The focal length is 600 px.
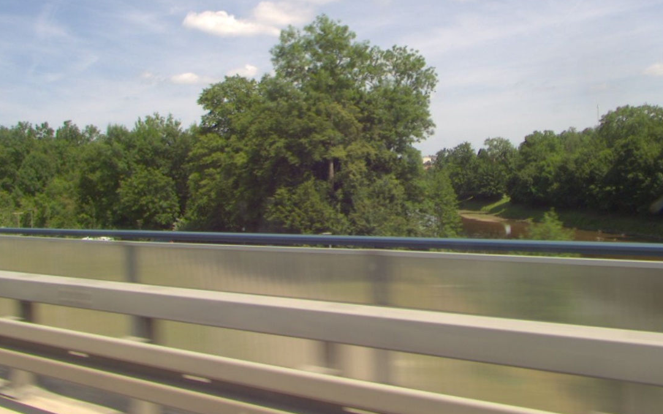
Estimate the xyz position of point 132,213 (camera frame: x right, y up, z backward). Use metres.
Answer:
(-22.96, -0.68, -69.09)

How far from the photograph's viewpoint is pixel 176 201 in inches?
2734

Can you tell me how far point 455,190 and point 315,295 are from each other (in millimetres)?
60624

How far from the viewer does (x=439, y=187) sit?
63587 mm

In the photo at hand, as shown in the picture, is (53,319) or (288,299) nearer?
(288,299)

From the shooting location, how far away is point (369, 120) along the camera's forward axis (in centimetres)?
5107

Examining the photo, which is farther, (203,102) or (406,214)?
(203,102)

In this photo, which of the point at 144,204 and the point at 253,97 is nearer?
the point at 253,97

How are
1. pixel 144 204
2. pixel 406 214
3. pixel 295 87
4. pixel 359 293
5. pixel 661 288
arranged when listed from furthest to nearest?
pixel 144 204
pixel 406 214
pixel 295 87
pixel 359 293
pixel 661 288

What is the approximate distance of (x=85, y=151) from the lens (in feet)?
257

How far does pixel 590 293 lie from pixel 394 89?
64417 mm

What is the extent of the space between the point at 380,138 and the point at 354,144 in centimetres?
366

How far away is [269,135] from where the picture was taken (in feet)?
153

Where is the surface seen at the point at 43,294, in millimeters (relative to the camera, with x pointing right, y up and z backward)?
(-1966, -577, -4107)

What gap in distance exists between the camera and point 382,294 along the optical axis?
380 cm

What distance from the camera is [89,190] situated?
7944cm

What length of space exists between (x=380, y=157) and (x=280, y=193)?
1123 cm

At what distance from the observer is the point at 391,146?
179ft

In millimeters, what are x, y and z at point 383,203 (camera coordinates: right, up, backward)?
(4201, 264, -48468)

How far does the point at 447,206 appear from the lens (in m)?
64.1

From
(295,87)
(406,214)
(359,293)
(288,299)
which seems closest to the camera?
(359,293)

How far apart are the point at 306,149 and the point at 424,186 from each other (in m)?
11.8

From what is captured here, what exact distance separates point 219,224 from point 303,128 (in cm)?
2781
